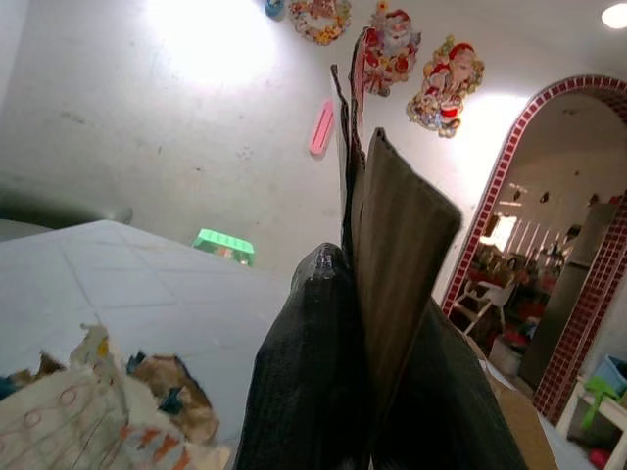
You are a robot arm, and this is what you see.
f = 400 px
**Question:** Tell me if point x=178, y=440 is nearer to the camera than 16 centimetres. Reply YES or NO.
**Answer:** NO

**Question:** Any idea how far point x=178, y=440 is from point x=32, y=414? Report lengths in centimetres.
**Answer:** 7

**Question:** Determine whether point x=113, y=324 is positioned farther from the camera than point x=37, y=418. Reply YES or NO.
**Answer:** YES

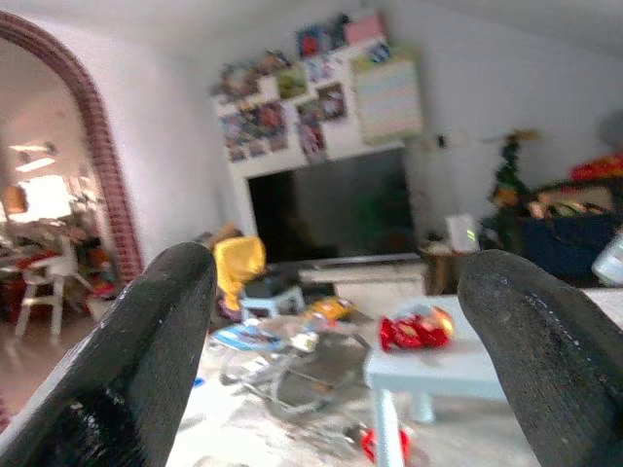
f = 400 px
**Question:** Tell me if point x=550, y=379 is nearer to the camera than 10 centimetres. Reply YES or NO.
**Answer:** YES

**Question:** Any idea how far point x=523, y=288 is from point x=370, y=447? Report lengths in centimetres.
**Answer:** 135

